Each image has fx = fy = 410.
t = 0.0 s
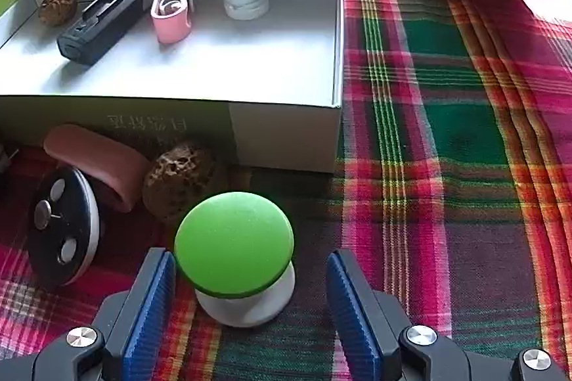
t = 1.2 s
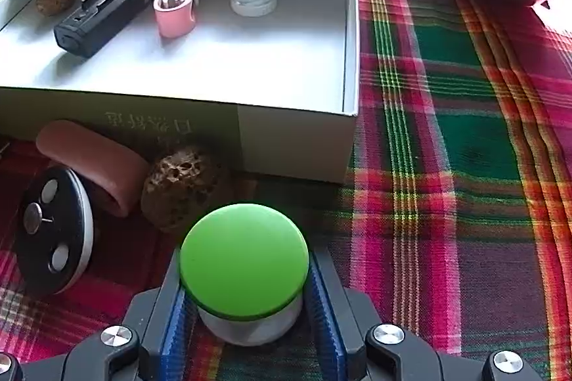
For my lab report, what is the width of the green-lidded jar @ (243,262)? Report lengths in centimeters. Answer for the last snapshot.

3.3 cm

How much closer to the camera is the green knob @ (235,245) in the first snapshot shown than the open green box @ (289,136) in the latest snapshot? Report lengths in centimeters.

2.3 cm

